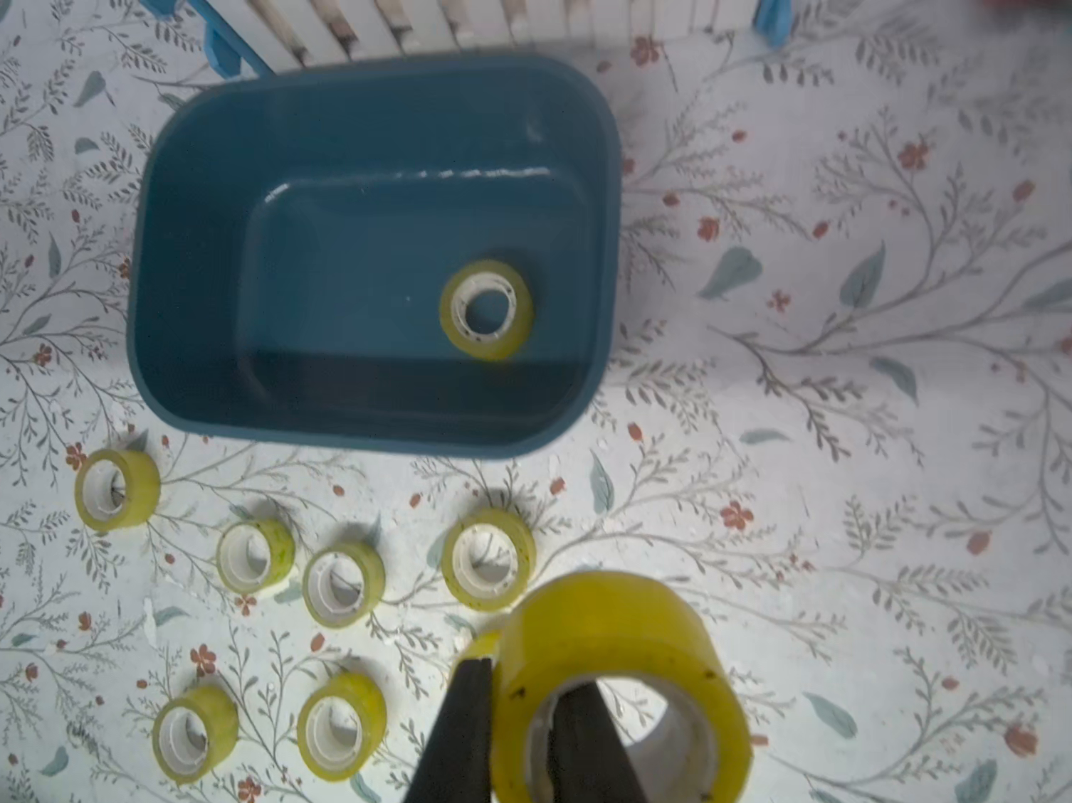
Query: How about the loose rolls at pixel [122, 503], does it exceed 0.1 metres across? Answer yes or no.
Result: no
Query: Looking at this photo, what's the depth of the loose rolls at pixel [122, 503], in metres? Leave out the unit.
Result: 0.303
